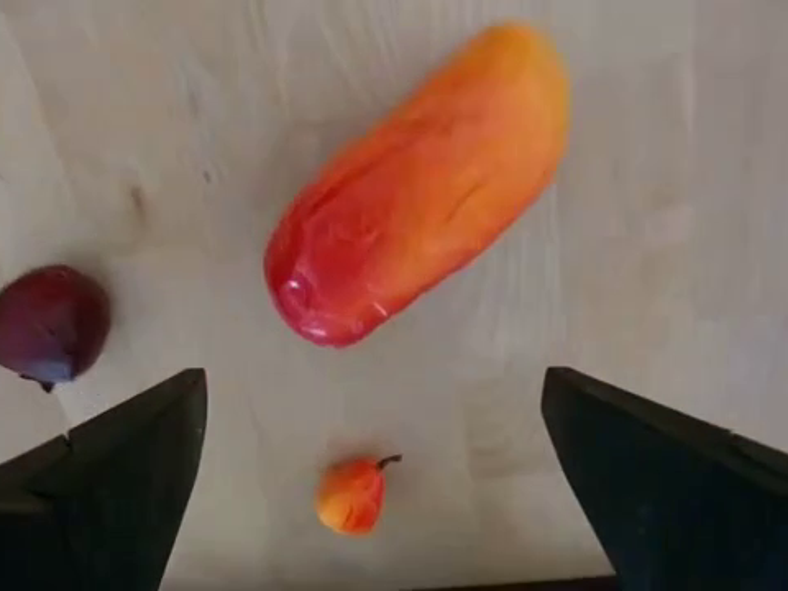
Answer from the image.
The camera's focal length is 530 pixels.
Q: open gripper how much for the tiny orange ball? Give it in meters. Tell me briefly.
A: Around 0.031 meters, I'd say.
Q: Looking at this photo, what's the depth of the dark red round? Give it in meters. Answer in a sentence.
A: It's 0.204 meters away.
